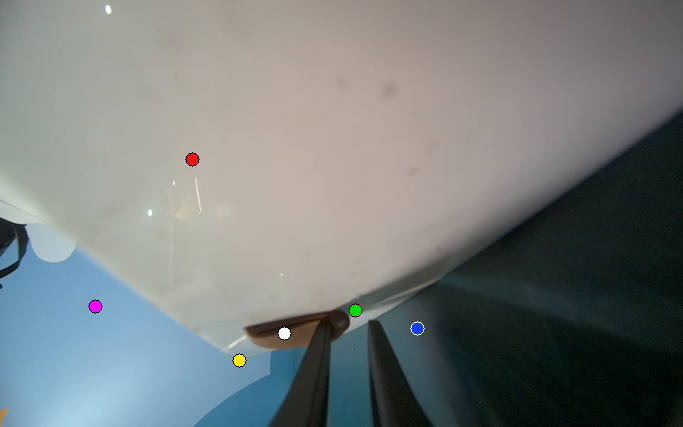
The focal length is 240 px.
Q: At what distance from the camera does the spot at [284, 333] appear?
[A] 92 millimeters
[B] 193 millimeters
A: A
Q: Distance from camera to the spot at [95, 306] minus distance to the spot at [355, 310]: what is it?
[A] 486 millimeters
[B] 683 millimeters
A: A
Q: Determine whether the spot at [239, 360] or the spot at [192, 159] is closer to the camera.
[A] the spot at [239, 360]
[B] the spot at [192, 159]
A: B
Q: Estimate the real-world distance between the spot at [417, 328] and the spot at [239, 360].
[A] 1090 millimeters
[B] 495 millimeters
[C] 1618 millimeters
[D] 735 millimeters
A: D
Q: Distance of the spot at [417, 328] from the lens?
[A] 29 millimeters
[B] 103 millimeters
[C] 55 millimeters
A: B
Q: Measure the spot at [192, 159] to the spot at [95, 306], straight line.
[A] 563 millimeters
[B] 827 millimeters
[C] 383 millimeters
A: B
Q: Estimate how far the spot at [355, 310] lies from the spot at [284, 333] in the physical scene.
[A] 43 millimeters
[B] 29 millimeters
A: B
